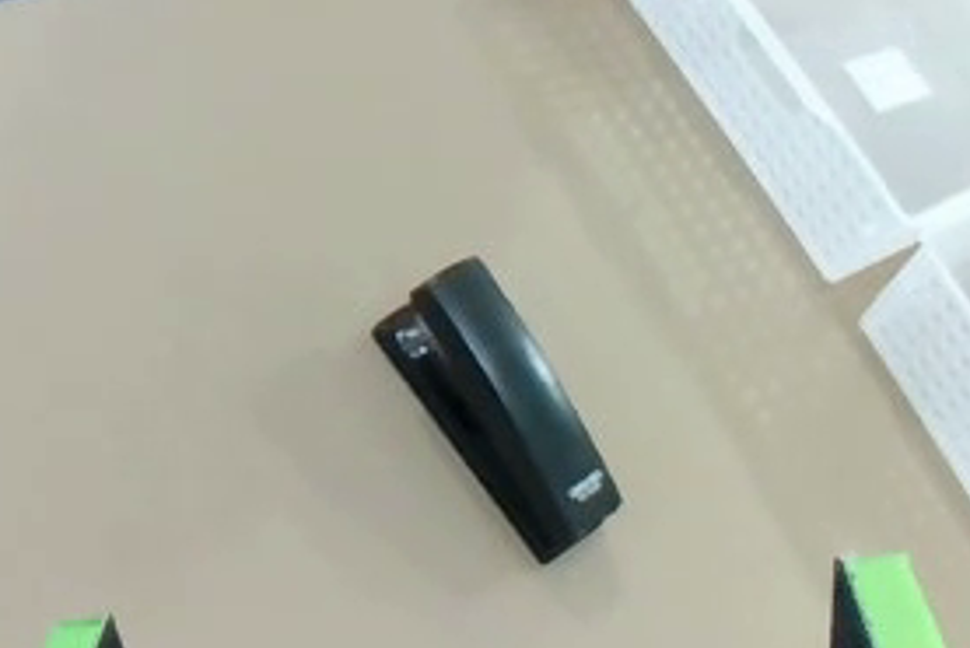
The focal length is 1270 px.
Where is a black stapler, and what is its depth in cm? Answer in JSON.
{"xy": [463, 348], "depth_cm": 46.9}
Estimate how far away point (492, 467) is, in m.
0.49
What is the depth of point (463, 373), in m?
0.47
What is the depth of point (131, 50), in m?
0.56
